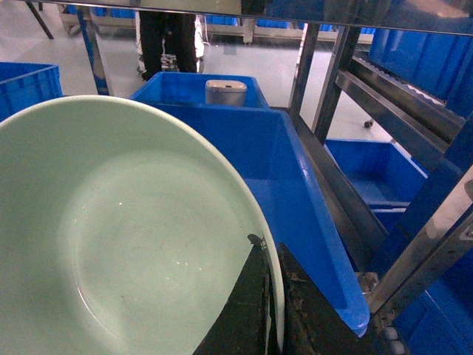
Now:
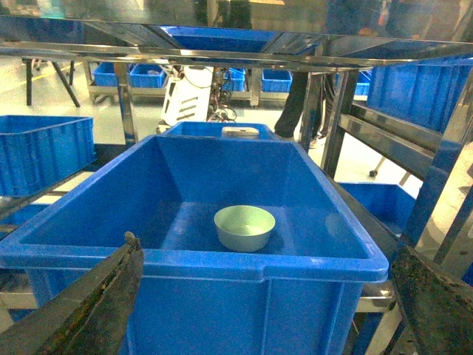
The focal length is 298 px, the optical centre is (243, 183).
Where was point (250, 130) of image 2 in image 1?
[237, 85]
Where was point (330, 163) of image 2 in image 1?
[324, 120]
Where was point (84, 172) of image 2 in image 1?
hidden
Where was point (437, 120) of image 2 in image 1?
[446, 85]
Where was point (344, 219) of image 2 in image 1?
[326, 240]
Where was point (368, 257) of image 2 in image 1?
[348, 307]
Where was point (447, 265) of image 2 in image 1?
[432, 261]
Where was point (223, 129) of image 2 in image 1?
[207, 83]
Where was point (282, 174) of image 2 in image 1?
[268, 147]
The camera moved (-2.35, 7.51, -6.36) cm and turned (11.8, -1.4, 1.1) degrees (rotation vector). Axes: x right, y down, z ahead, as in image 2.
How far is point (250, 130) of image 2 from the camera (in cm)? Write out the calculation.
Match in image 1: (237, 85)
Lens distortion: small
Corrected for the turn = (237, 85) rotated by (-11.8, 1.4, -1.1) degrees = (243, 150)
Parallax in y = 150 − 130 = 20 px
Pixels from centre = 150 − 183 = -33 px
Depth = (focal length × move down − pixels from centre × move ahead) / parallax = (298 × 7.51 − (-33) × (-6.36)) / 20 = (2237.98 − 209.88) / 20 = 2028.1 / 20 = 101.4 cm
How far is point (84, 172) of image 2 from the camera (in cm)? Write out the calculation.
Match in image 1: hidden, so can't triangulate
Depth by eye ≈ 105.0 cm
